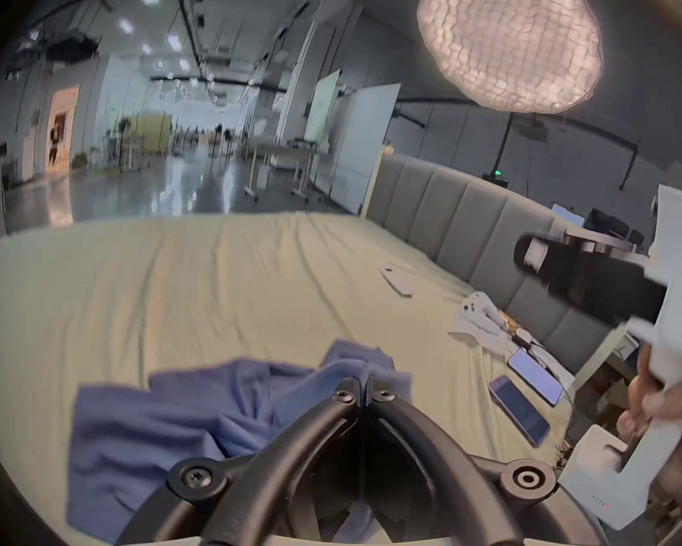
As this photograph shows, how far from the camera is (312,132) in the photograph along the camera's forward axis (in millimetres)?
3649

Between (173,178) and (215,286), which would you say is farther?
(173,178)

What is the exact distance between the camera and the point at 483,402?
1.064ft

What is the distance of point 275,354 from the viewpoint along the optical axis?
0.35 m

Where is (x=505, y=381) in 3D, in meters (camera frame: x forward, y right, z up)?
(0.375, 0.332, -0.223)

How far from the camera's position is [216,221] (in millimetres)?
753

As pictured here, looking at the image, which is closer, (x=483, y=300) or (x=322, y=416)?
(x=322, y=416)

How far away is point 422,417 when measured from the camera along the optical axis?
2.63 inches

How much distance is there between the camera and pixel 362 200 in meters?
2.81

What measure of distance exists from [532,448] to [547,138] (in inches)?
252.33

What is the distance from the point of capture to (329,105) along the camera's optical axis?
3168mm

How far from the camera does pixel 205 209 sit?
2.26 metres

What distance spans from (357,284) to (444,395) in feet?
1.09

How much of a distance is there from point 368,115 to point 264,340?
10.356 ft

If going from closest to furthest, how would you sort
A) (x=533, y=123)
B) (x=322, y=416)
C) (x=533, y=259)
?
(x=322, y=416) → (x=533, y=259) → (x=533, y=123)

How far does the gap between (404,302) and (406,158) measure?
2.276ft

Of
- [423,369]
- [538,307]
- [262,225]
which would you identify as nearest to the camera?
[423,369]

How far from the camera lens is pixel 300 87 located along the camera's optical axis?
4.44m

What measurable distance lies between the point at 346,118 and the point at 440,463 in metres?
3.93

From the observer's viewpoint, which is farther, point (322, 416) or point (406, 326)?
point (406, 326)

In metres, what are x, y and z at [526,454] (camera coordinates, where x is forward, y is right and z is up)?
(0.226, 0.292, -0.297)

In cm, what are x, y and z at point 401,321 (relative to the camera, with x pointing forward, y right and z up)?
(50.0, 13.2, -10.5)

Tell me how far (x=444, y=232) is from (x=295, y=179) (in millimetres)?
4272
